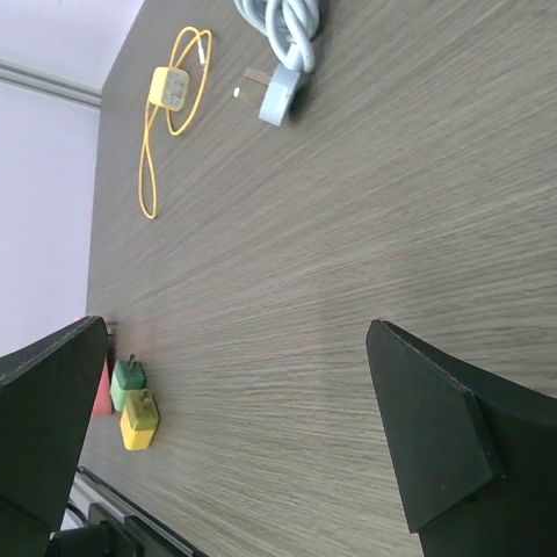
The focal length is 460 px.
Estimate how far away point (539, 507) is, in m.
0.065
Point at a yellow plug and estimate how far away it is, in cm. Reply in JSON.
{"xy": [170, 81], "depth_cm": 48.0}
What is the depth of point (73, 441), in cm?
12.4
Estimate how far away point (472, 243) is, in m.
0.186
